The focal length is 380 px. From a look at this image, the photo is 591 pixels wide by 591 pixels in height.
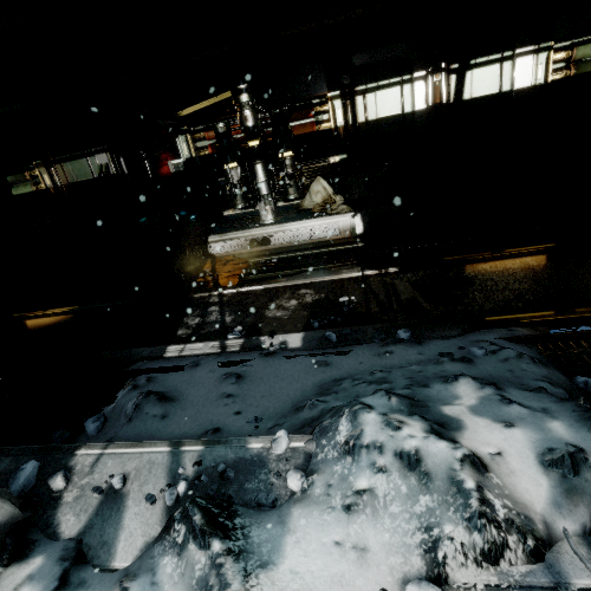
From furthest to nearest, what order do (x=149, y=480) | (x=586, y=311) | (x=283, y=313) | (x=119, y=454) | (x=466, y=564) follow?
1. (x=283, y=313)
2. (x=586, y=311)
3. (x=119, y=454)
4. (x=149, y=480)
5. (x=466, y=564)

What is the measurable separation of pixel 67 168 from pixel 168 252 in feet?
13.1

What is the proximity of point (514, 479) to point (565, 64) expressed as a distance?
28.8 feet

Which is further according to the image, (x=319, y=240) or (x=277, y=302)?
(x=319, y=240)

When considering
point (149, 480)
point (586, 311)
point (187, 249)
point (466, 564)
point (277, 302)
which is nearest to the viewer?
point (466, 564)

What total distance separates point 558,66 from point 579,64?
0.33 metres

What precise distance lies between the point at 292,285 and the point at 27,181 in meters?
8.37

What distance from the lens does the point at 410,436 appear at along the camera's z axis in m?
1.72

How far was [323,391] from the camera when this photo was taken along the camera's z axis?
297cm

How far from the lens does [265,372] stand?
357 cm

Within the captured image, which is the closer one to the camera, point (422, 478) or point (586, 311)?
point (422, 478)

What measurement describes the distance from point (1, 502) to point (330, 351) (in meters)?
2.69

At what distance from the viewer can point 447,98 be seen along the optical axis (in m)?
7.72

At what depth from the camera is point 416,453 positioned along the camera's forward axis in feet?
5.42

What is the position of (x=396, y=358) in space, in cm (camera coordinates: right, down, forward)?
(88, 55, 333)

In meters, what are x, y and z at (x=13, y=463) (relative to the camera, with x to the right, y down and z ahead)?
(-1.88, 1.12, 2.41)

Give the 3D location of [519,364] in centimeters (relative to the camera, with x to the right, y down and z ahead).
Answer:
(165, 51, 285)

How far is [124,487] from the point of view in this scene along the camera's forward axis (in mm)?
2077

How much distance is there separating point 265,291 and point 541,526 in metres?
4.36

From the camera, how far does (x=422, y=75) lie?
7.55m

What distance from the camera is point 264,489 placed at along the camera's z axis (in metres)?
1.92

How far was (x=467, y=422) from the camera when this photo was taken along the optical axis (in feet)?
6.38

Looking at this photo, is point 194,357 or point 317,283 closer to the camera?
point 194,357
